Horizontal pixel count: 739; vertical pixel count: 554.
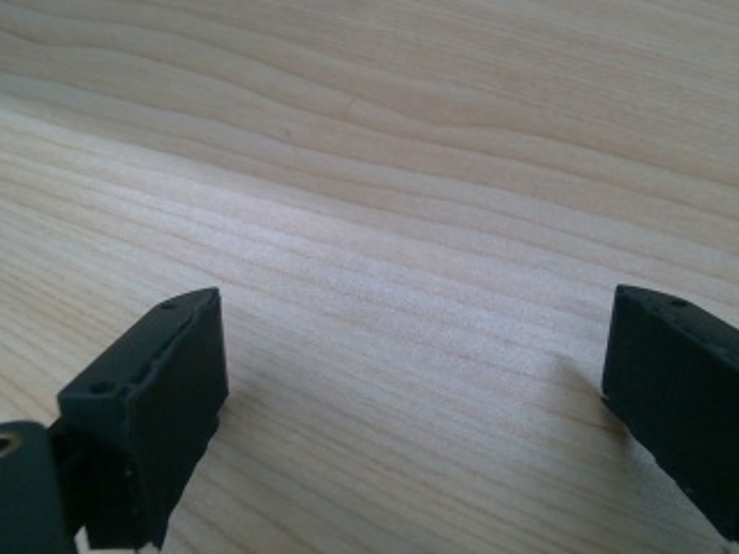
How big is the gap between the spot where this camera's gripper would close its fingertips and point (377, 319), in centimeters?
1.9

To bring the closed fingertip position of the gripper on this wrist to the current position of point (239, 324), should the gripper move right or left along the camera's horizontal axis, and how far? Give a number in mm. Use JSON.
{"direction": "left", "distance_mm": 43}

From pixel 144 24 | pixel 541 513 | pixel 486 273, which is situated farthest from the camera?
pixel 144 24

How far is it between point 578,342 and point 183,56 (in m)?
0.162

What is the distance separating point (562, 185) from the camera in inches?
5.92

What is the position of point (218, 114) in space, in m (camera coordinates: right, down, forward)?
(-0.050, -0.053, 0.164)

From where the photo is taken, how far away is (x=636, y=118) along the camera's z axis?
16.4cm

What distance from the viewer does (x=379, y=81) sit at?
17.2 centimetres

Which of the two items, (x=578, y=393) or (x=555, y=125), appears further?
(x=555, y=125)

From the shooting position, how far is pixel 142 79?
0.568ft

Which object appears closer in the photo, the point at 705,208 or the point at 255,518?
the point at 255,518

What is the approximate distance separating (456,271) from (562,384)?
3.9cm

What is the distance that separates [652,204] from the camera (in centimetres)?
14.7

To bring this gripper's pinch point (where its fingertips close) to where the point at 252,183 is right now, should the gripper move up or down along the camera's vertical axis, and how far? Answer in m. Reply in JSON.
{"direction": "up", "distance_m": 0.034}

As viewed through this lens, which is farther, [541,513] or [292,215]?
[292,215]

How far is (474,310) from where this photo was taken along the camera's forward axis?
130mm

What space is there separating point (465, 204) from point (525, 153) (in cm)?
2.9

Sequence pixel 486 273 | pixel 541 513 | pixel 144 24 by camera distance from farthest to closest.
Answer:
pixel 144 24 > pixel 486 273 > pixel 541 513

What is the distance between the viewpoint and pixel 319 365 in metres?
0.123

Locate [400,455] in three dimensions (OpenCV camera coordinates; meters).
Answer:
(0.007, 0.040, 0.113)

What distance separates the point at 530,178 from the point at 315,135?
0.223ft

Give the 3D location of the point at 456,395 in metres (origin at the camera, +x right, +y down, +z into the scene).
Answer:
(0.021, 0.028, 0.119)

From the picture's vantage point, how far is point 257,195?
0.148 m

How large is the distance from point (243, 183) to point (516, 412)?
0.099 meters

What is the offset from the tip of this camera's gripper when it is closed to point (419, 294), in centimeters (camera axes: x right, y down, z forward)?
(0.4, -0.2, 2.0)

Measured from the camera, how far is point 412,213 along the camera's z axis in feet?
0.477

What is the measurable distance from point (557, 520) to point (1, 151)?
0.616 ft
